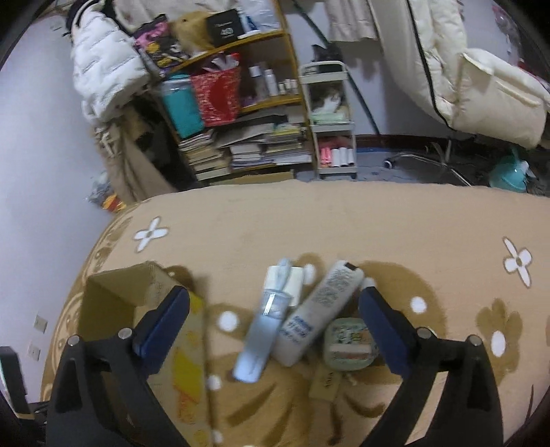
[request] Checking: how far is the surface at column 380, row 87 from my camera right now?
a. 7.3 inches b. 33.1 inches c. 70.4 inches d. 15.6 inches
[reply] b
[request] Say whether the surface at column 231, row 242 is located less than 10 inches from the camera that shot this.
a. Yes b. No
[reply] b
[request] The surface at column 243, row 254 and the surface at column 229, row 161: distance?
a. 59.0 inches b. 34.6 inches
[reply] b
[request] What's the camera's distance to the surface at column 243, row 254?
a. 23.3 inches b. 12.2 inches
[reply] b
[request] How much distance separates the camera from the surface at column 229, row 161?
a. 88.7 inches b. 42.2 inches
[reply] b
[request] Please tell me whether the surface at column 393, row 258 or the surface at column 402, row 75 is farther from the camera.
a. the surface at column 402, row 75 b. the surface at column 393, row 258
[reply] a
